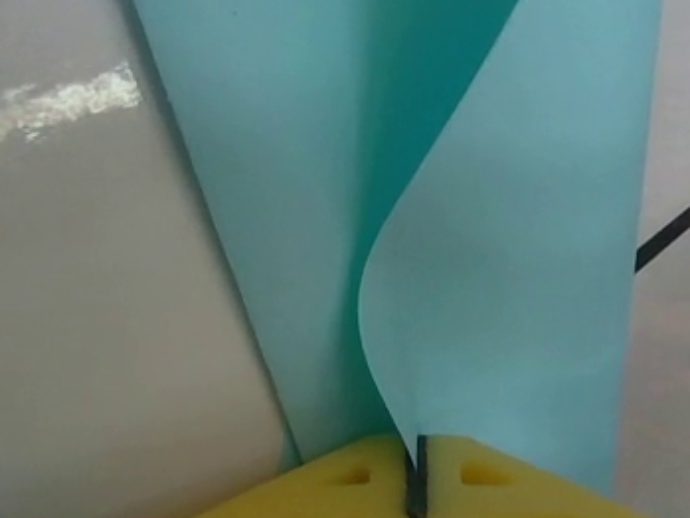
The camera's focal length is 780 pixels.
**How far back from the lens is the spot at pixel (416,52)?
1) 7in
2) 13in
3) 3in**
3) 3in

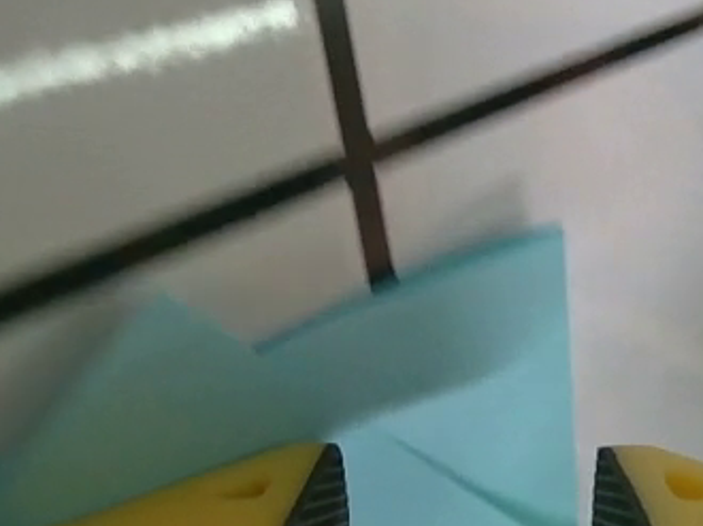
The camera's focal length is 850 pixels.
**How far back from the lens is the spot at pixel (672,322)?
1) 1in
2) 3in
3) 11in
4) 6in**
4) 6in

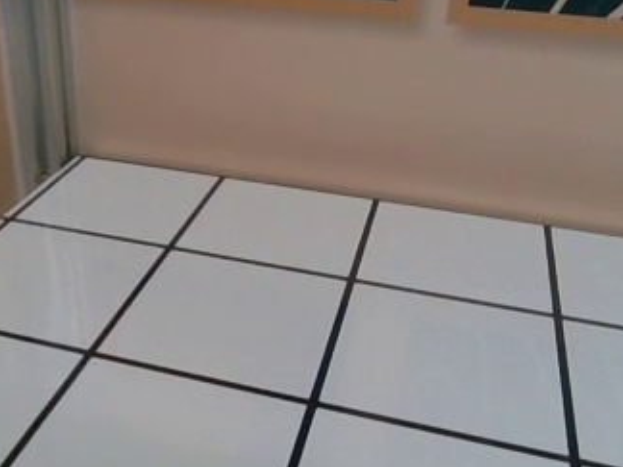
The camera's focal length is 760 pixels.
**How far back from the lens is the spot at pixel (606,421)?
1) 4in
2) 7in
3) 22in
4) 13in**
4) 13in

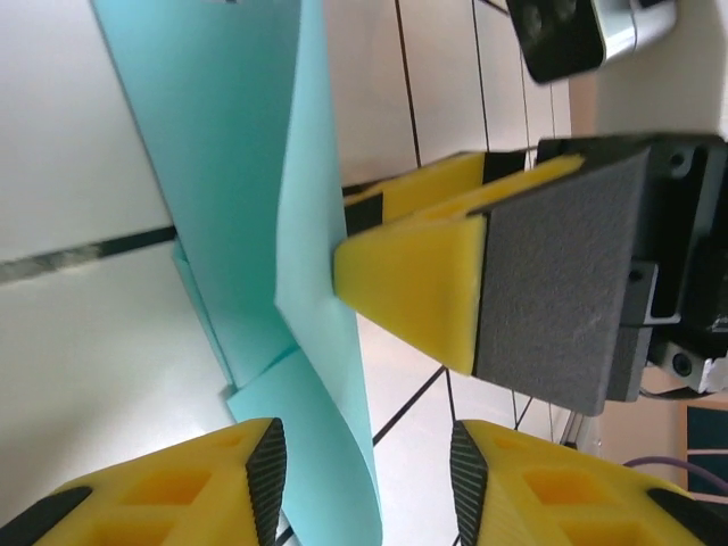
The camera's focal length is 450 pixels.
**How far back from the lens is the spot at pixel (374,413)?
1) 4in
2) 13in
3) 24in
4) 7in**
4) 7in

